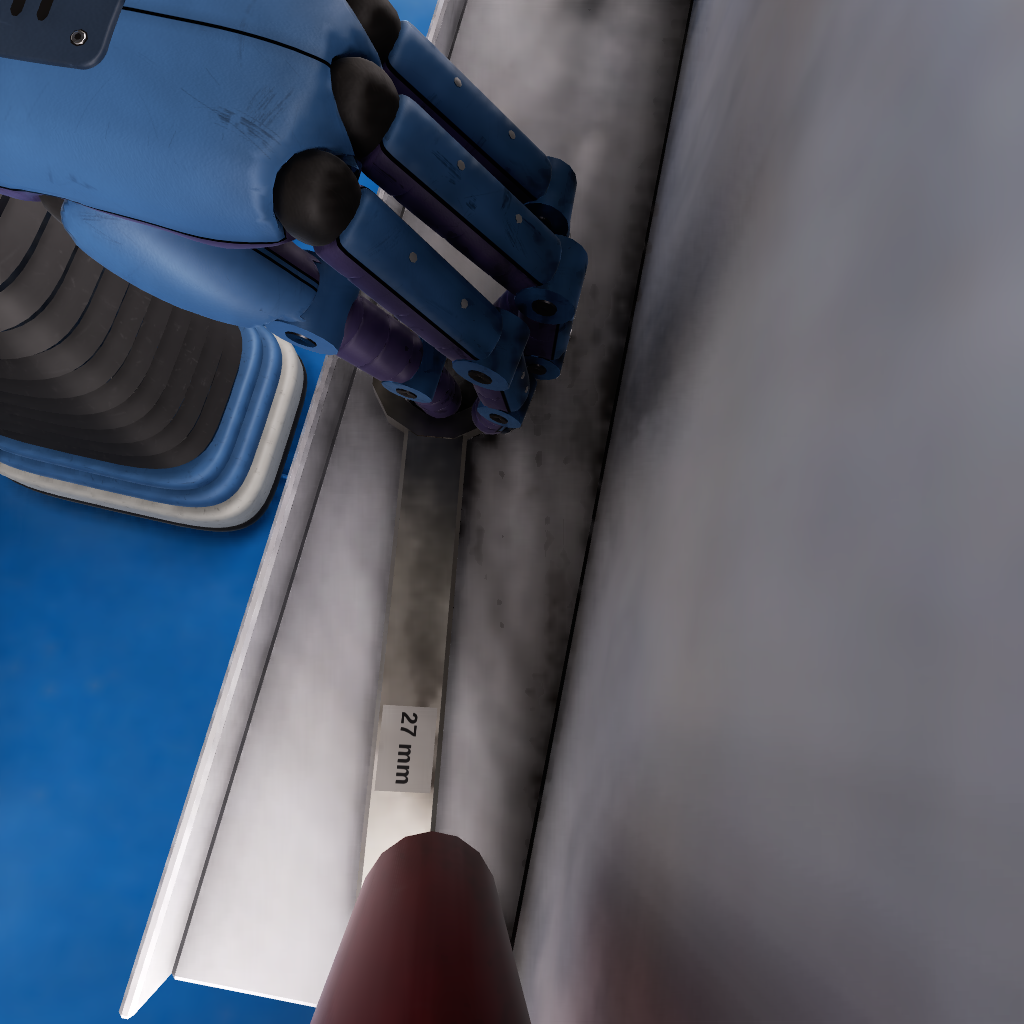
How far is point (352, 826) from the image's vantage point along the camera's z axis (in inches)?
8.49

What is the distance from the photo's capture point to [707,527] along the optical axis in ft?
0.412

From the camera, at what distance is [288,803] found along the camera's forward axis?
21.5 cm

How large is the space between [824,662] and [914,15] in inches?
3.44

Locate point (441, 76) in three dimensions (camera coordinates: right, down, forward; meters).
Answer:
(-0.015, -0.094, 0.146)

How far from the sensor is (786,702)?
8.3cm

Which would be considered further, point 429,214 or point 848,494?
point 429,214

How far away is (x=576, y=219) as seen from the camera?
0.908 feet

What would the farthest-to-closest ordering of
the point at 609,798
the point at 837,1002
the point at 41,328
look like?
the point at 41,328 > the point at 609,798 > the point at 837,1002

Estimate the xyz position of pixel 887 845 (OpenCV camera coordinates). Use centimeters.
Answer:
(3.3, 2.9, 6.0)

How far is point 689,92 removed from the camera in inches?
10.34

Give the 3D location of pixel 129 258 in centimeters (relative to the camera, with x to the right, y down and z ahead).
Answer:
(-8.3, -5.5, 14.7)

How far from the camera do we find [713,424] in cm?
13.6

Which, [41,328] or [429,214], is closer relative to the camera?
[429,214]

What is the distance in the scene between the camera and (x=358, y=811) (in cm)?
21.7

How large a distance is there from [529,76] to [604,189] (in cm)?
6.2

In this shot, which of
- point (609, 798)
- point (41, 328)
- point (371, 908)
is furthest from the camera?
point (41, 328)

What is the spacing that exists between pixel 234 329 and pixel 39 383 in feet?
1.344

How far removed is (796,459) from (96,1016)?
1628 millimetres

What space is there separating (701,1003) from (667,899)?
18mm

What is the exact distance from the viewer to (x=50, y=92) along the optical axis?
0.123 m

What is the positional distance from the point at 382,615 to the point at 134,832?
1364 millimetres

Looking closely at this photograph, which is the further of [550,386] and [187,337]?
[187,337]
